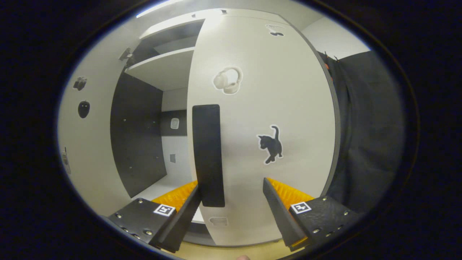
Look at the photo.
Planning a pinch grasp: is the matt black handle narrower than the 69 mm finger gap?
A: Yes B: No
A: Yes

